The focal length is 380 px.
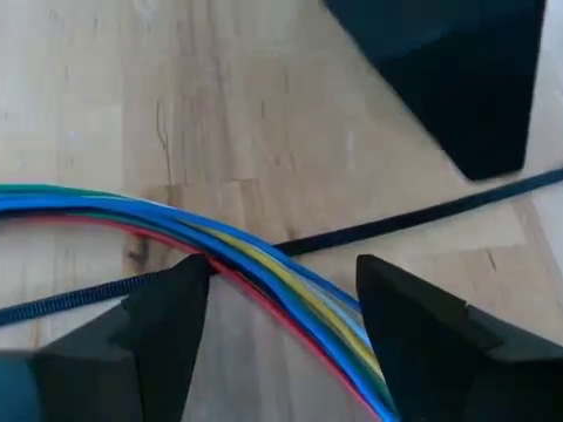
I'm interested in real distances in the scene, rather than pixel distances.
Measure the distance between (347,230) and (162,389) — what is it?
75mm

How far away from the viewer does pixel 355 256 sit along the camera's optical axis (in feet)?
0.39

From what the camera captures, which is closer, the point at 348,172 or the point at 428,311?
the point at 428,311

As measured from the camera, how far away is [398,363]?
87 millimetres

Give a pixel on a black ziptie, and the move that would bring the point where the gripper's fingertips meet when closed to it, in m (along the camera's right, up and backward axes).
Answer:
(440, 211), offset (0.051, 0.018, -0.022)

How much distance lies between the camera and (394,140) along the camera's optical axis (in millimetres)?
139

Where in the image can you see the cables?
[228,253]

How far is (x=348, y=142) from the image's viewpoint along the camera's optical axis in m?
0.14

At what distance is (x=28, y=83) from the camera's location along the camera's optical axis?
123mm

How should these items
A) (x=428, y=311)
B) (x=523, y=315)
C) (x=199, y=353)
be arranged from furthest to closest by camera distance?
(x=523, y=315) > (x=199, y=353) > (x=428, y=311)

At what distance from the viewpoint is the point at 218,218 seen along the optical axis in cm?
11.7

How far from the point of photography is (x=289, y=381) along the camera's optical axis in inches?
4.04

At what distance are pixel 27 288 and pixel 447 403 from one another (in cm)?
10.5

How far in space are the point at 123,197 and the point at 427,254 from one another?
0.315 ft

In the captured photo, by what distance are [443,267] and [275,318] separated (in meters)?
0.06

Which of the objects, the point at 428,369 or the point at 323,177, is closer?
the point at 428,369

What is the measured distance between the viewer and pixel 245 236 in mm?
114

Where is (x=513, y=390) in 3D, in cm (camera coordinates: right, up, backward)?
(3.2, -2.5, -5.5)

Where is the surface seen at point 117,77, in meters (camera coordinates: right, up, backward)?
(-0.058, 0.047, -0.130)
